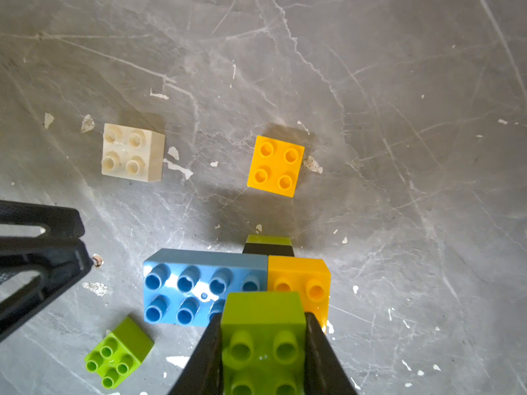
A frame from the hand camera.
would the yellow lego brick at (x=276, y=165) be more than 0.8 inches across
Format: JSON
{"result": true}
